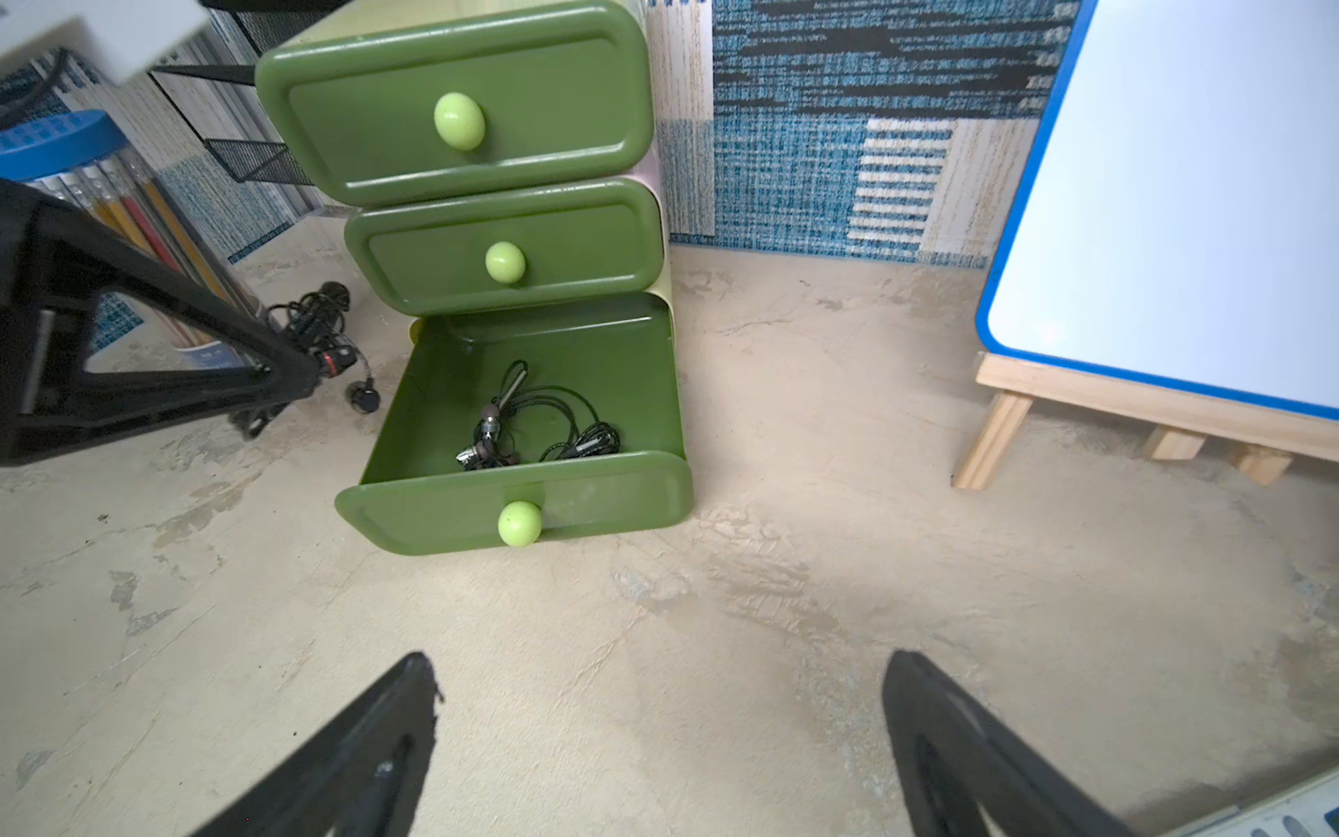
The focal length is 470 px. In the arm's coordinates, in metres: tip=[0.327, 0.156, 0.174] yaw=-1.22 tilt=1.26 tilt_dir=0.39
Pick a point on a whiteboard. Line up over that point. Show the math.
Whiteboard: pixel (1196, 181)
Going straight down, the gripper lands at: (700, 818)
Gap right in the picture ≈ 0.224 m
Gap up in the picture ≈ 0.176 m
Picture right, in the arm's axes = (cos(yaw), sin(yaw)) = (cos(-1.22), sin(-1.22)) = (0.344, -0.939)
Picture up, in the arm's axes = (-sin(yaw), cos(yaw)) = (0.939, 0.344)
Move = gap right * picture right + gap up * picture up = 0.224 * (0.344, -0.939) + 0.176 * (0.939, 0.344) = (0.242, -0.150) m
New position = tip + move = (0.327, 0.156) + (0.242, -0.150) = (0.569, 0.006) m
Distance to move = sqrt(0.242^2 + (-0.150)^2) = 0.285 m
Lined up to begin with (within 0.02 m)? 0.285 >= 0.02, so no
